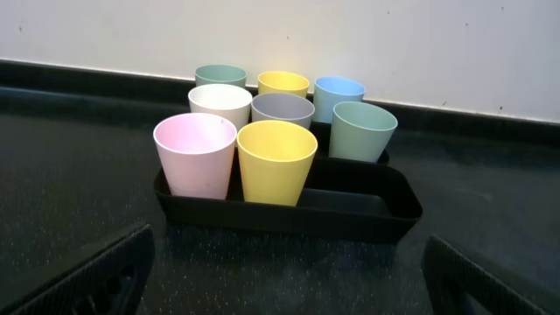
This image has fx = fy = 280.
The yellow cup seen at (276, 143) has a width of 6.4 centimeters.
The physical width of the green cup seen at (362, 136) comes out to 6.6 centimeters.
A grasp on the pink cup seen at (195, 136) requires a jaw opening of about 6.3 centimeters.
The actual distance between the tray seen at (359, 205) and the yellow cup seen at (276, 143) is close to 12.7 centimeters.
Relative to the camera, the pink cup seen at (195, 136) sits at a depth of 28.7 centimeters.
